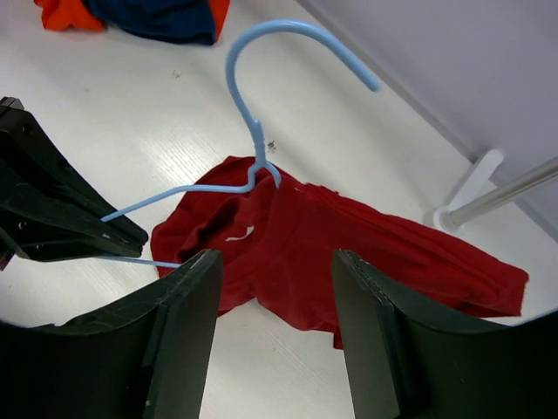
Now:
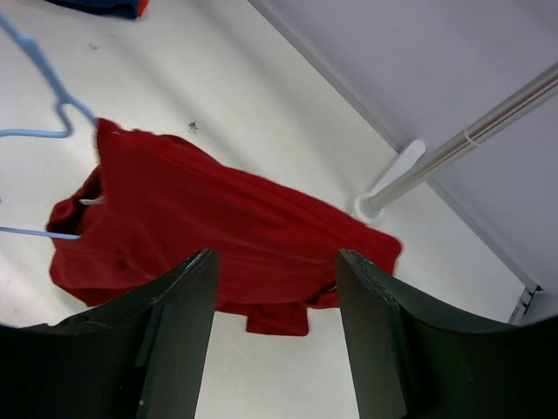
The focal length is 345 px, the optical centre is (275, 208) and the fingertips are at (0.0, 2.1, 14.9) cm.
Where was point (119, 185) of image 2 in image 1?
[283, 231]
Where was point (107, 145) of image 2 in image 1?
[285, 198]
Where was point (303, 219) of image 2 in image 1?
[445, 258]
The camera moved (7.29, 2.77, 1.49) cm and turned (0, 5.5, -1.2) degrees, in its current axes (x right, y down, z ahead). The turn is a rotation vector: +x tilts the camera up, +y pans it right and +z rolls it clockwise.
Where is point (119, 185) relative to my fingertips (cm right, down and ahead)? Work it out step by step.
Same point in image 1: (283, 231)
Lens distortion: small
Corrected for the turn = (283, 231) rotated by (0, -5.5, 1.2) degrees = (249, 231)
Disparity in x = 249 - 119 = 130 px
Pixels from centre = 249 - 275 = -26 px
Depth = (focal length × move right - pixels from centre × move ahead) / disparity = (345 × 7.29 - (-26) × 1.49) / 130 = (2515.05 - (-38.74)) / 130 = 2553.79 / 130 = 19.6 cm
Right of the camera = (x - centre x) × depth / focal length = (119 - 275) × 19.6 / 345 = -8.9 cm
Down from the camera = (y - centre y) × depth / focal length = (185 - 208) × 19.6 / 345 = -1.3 cm
Offset = (right, down, depth) - fingertips = (-8.9, -1.3, 19.6) - (0.0, 2.1, 14.9) = (-8.9, -3.4, 4.7) cm
Would the fingertips close on that exact spot? no
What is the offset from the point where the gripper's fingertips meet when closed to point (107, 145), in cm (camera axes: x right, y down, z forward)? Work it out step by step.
Same point in image 1: (285, 198)
Lens distortion: small
Corrected for the turn = (285, 198) rotated by (0, -5.5, 1.2) degrees = (252, 198)
Disparity in x = 252 - 107 = 145 px
Pixels from centre = 252 - 275 = -23 px
Depth = (focal length × move right - pixels from centre × move ahead) / disparity = (345 × 7.29 - (-23) × 1.49) / 145 = (2515.05 - (-34.27)) / 145 = 2549.32 / 145 = 17.6 cm
Right of the camera = (x - centre x) × depth / focal length = (107 - 275) × 17.6 / 345 = -8.6 cm
Down from the camera = (y - centre y) × depth / focal length = (145 - 208) × 17.6 / 345 = -3.2 cm
Offset = (right, down, depth) - fingertips = (-8.6, -3.2, 17.6) - (0.0, 2.1, 14.9) = (-8.6, -5.3, 2.7) cm
Would the fingertips close on that exact spot? no
